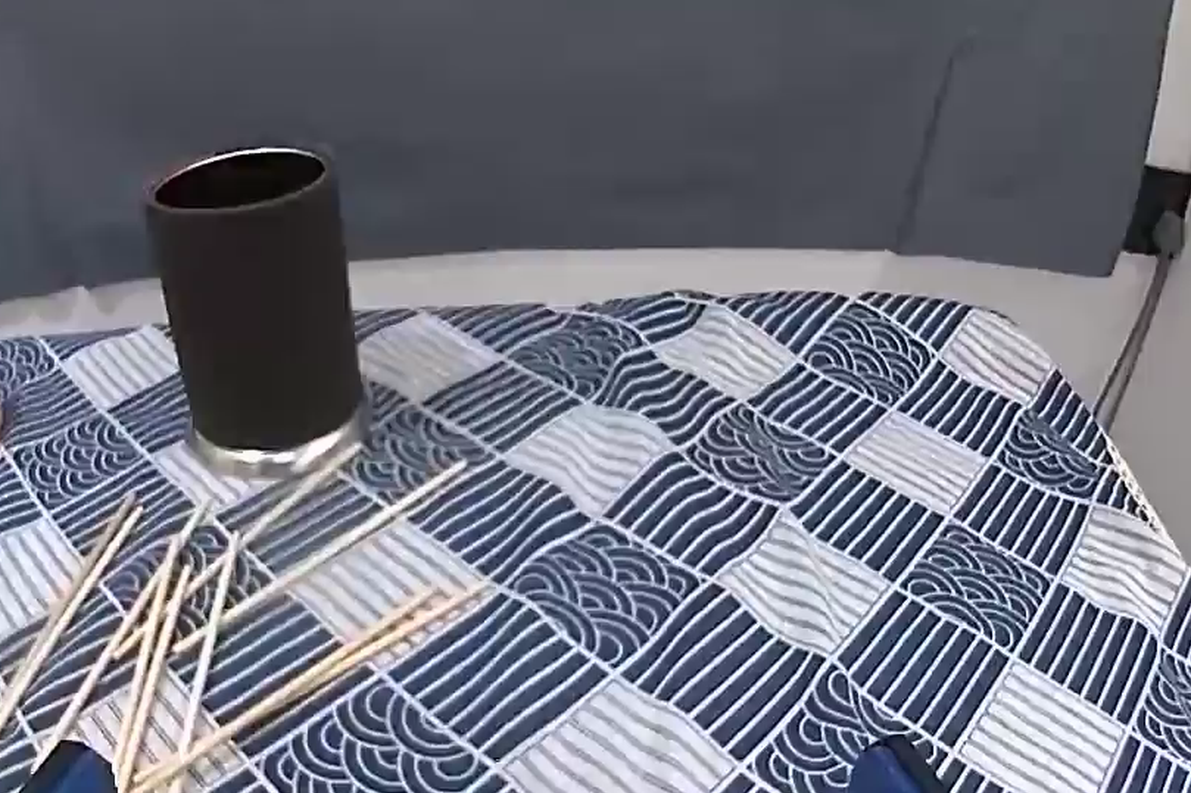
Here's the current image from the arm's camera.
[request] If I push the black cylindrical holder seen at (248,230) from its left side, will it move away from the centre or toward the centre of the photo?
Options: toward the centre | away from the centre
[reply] toward the centre
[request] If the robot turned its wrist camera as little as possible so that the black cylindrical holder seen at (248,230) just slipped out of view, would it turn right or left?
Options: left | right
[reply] right
